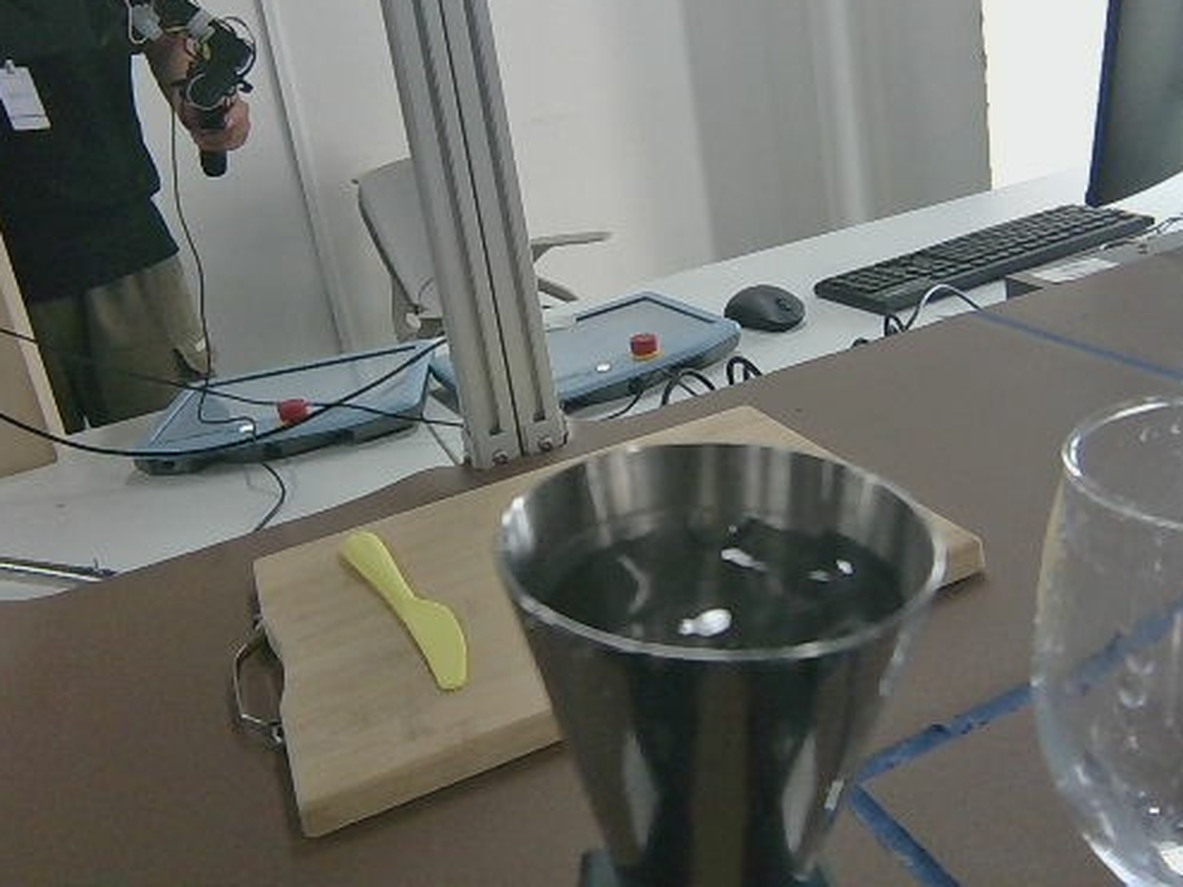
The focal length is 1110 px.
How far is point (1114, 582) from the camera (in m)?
0.203
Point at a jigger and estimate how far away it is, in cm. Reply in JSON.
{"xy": [718, 598], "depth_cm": 18.2}
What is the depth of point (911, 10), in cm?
253.7
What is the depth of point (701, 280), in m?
1.516
